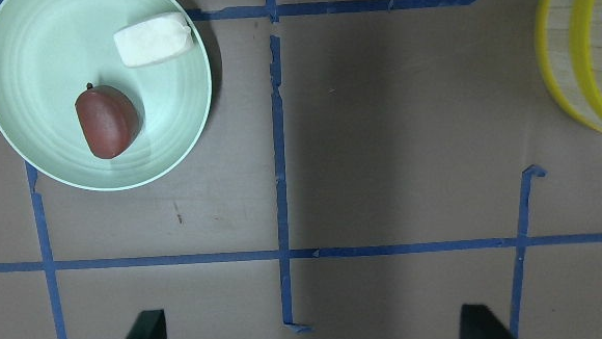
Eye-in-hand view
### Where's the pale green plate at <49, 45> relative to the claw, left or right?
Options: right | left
left

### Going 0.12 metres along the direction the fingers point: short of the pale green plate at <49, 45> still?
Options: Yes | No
Yes

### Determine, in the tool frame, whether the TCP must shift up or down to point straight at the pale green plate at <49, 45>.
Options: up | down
up

